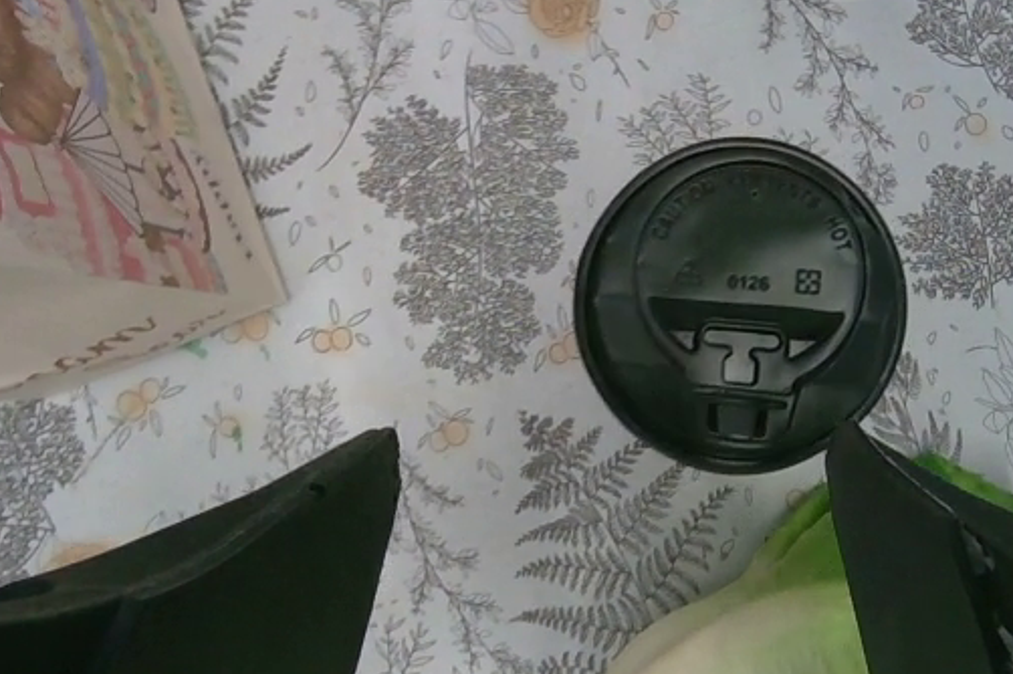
the black lid near [743, 287] width estimate (cm):
8.7
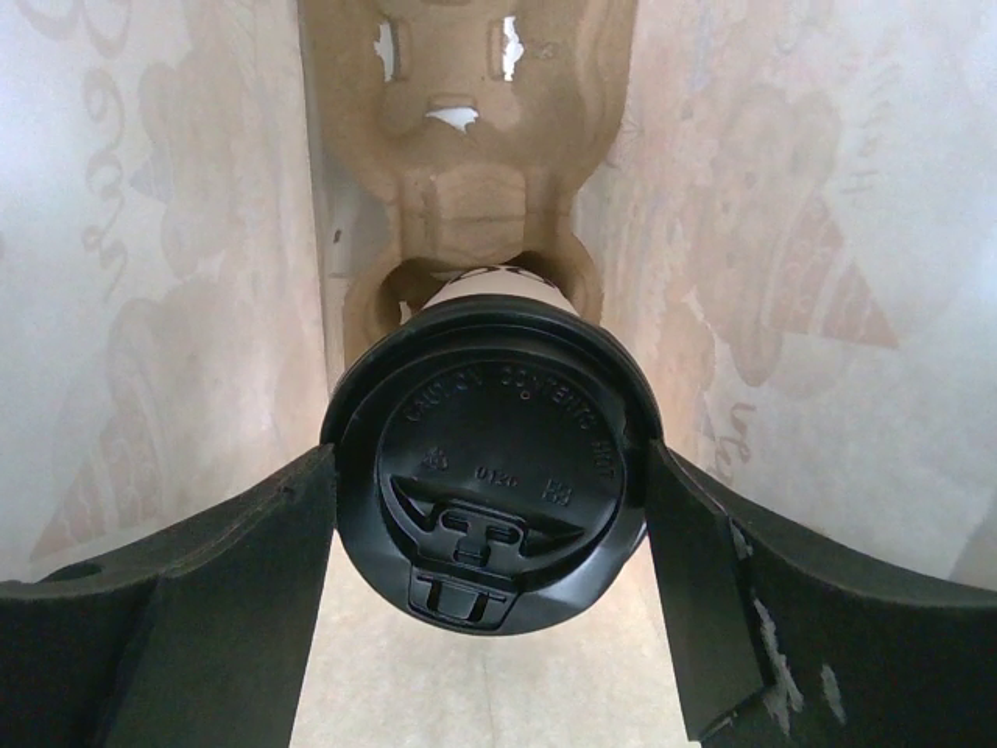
the lid width estimate (cm):
7.3
